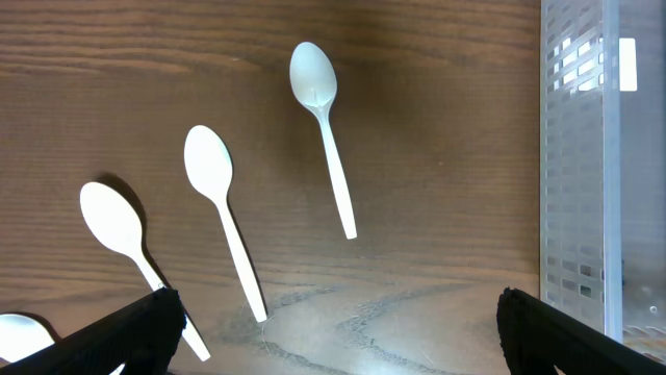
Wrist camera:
The white plastic spoon near [109, 214] is located 9.9 inches from the end effector's fingertips.
In the pointing direction, the distance still to close between the jaws and the white plastic utensil near [209, 167] is 7.4 inches.
Measured left/right from the fingertips, the white plastic utensil near [209, 167] sits 4.1 inches to the left.
